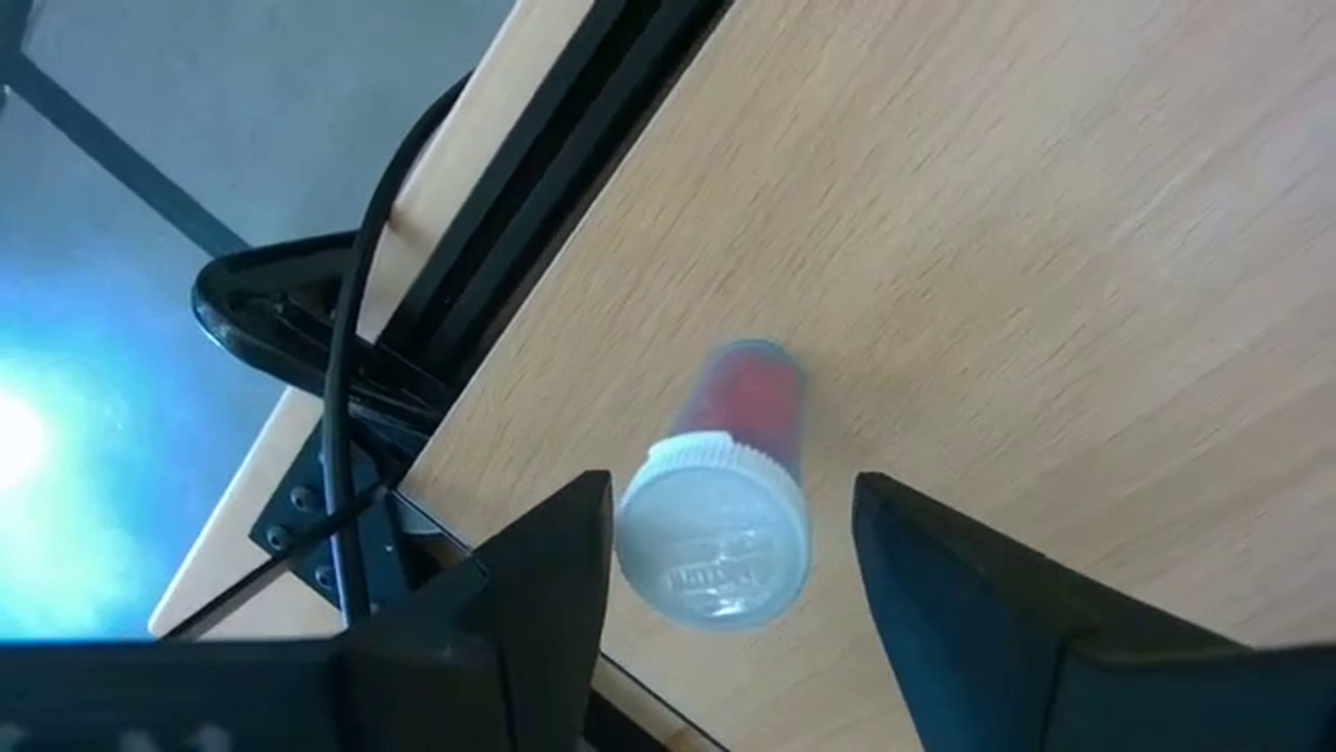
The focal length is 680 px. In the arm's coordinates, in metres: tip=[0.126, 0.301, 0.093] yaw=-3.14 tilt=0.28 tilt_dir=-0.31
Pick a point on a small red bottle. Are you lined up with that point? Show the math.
Small red bottle: pixel (719, 502)
Going straight down, the gripper lands at: (736, 500)
Gap right in the image ~ 0.001 m
Gap up in the image ~ 0.009 m
Image right, in the arm's axes = (cos(yaw), sin(yaw)) = (cos(-3.14), sin(-3.14)) = (-1.000, -0.002)
Image up, in the arm's axes = (-sin(yaw), cos(yaw)) = (0.002, -1.000)
Move = gap right * image right + gap up * image up = 0.001 * (-1.000, -0.002) + 0.009 * (0.002, -1.000) = (-0.001, -0.009) m
Target = tip + move = (0.126, 0.301) + (-0.001, -0.009) = (0.125, 0.292) m
Distance to move = sqrt((-0.001)**2 + (-0.009)**2) = 0.009 m
Lined up (within 0.02 m)? 0.009 < 0.02, so yes
